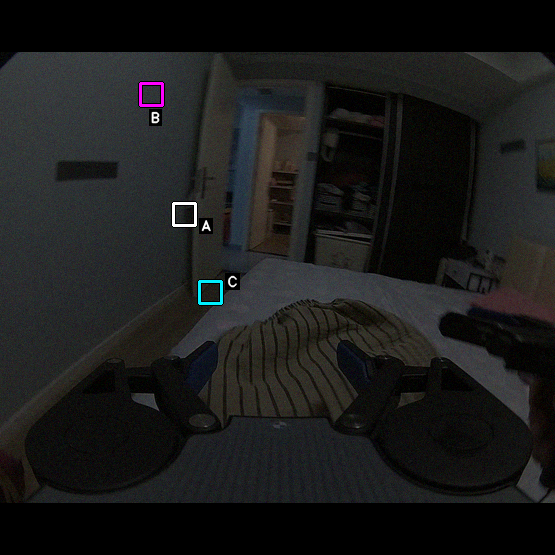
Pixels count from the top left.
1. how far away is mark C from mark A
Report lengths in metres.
0.76 m.
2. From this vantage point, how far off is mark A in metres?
2.08 m.
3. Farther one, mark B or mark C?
Mark C.
